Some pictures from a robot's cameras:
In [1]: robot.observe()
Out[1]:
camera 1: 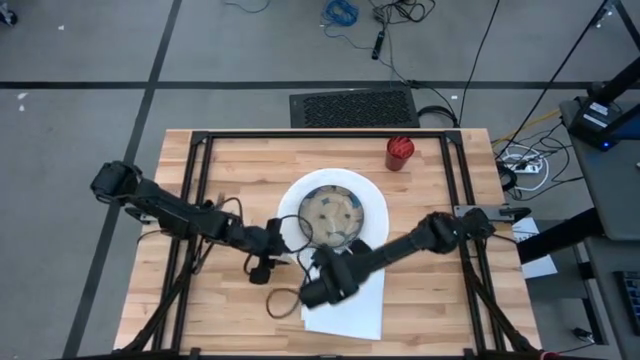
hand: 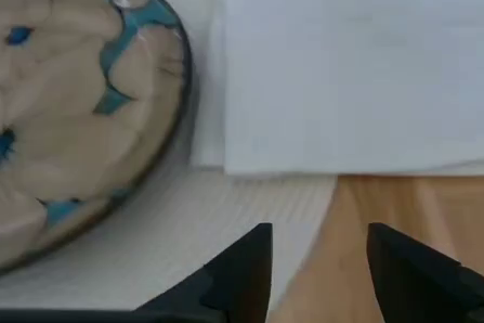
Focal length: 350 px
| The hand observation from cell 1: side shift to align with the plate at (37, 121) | Left by 14.8 cm |
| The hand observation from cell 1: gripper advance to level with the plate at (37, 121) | 9.2 cm |
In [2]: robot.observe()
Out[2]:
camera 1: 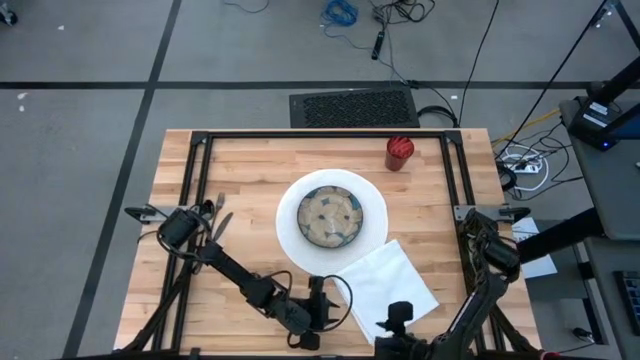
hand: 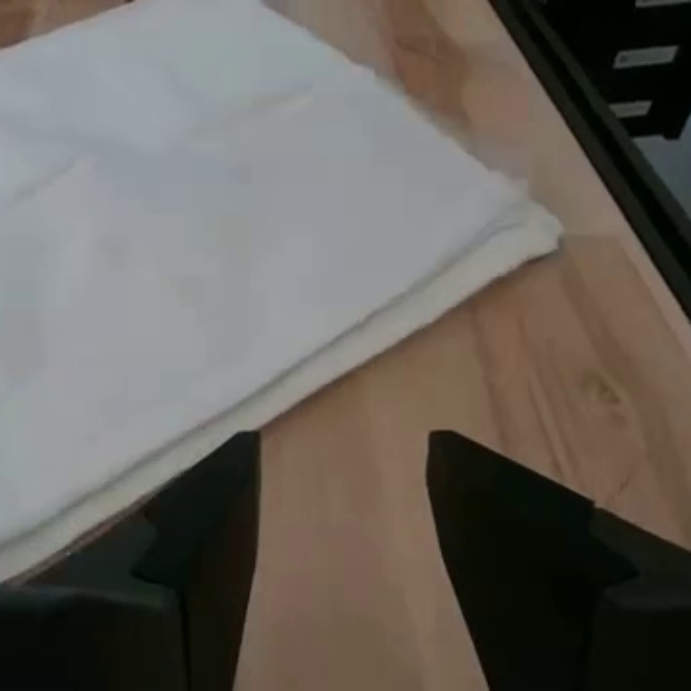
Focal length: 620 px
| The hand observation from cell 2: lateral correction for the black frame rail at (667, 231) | Right by 11.7 cm |
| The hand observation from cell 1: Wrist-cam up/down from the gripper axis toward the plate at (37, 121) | Up |
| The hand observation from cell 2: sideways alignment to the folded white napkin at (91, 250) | Left by 7.8 cm |
